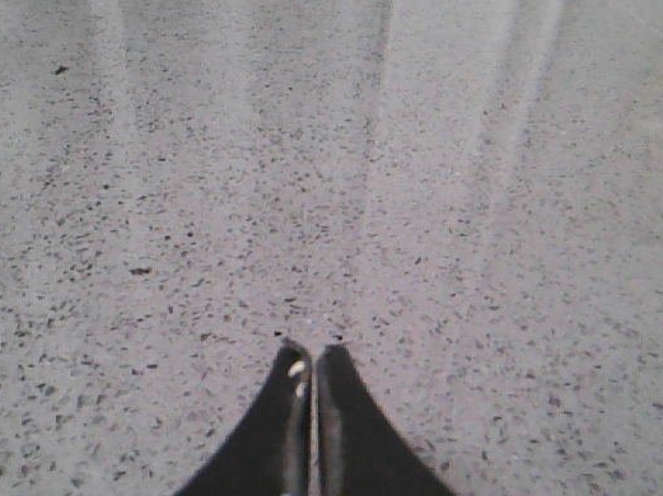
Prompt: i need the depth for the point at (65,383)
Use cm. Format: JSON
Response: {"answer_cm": 16.0}

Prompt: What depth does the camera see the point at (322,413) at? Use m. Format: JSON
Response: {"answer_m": 0.092}

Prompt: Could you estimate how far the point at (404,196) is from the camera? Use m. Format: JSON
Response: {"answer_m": 0.235}

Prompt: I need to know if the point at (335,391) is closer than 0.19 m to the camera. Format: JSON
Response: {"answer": true}

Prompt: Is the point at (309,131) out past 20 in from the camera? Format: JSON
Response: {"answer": false}

